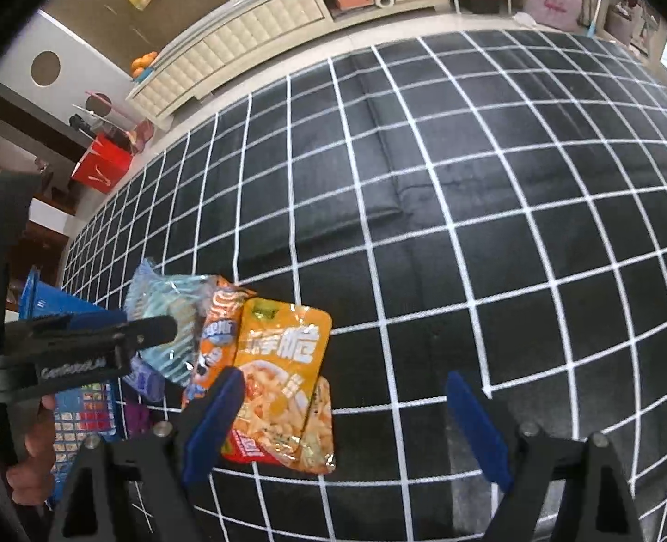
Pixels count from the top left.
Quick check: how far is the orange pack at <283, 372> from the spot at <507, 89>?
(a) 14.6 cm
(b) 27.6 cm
(b) 27.6 cm
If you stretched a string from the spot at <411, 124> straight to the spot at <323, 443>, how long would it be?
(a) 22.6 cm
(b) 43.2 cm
(a) 22.6 cm
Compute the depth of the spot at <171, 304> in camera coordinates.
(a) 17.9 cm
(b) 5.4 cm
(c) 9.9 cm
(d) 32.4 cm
(a) 17.9 cm
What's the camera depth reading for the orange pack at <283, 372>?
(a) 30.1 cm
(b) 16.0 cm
(b) 16.0 cm
